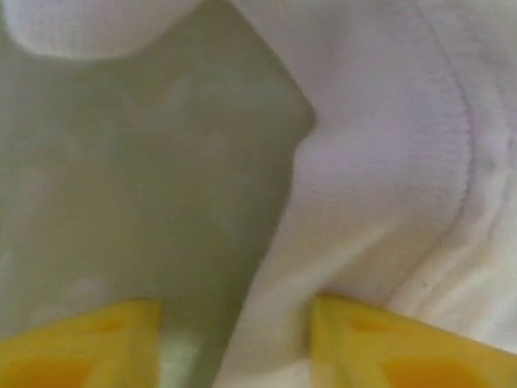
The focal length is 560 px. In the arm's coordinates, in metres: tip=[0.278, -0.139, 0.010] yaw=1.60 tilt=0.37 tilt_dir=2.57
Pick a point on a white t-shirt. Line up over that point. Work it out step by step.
White t-shirt: at (370, 201)
Where the gripper would land: (234, 288)
Offset right in the image ≈ 0.019 m
Offset up in the image ≈ 0.018 m
Image right, in the arm's axes = (cos(yaw), sin(yaw)) = (cos(1.60), sin(1.60)) = (-0.029, 1.000)
Image up, in the arm's axes = (-sin(yaw), cos(yaw)) = (-1.000, -0.029)
Move = offset right × image right + offset up × image up = 0.019 × (-0.029, 1.000) + 0.018 × (-1.000, -0.029) = (-0.019, 0.018) m
Goal = tip + move = (0.278, -0.139) + (-0.019, 0.018) = (0.259, -0.121) m
Distance to move = √((-0.019)² + 0.018²) = 0.026 m
Lined up before the move (within 0.02 m)? 0.026 ≥ 0.02, so no
